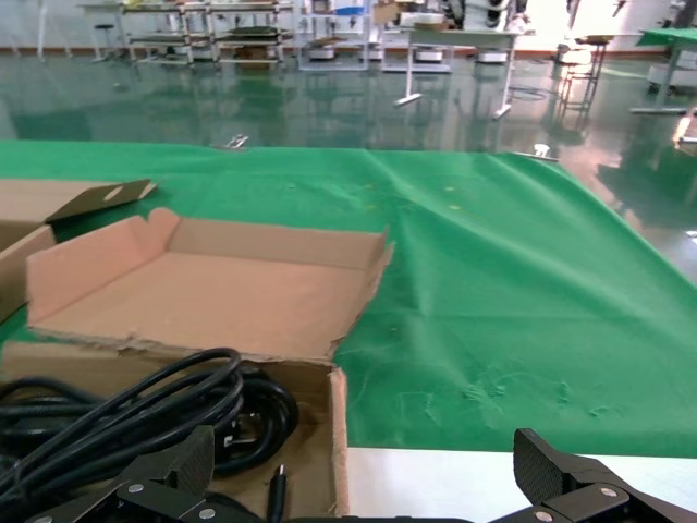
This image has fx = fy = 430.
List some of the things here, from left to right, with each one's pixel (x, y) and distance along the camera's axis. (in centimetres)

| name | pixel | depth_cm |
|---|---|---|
| open cardboard box | [26, 206] | 47.8 |
| black cable bundle | [57, 438] | 20.4 |
| metal stool | [110, 51] | 520.2 |
| open cardboard box | [168, 280] | 38.8 |
| metal shelf rack | [196, 32] | 504.2 |
| open cardboard box | [314, 458] | 24.7 |
| metal shelf rack | [328, 37] | 496.4 |
| metal shelf rack | [391, 40] | 485.3 |
| white table | [478, 487] | 23.8 |
| white table | [479, 39] | 306.7 |
| green tablecloth | [510, 298] | 38.4 |
| metal stool | [600, 43] | 399.7 |

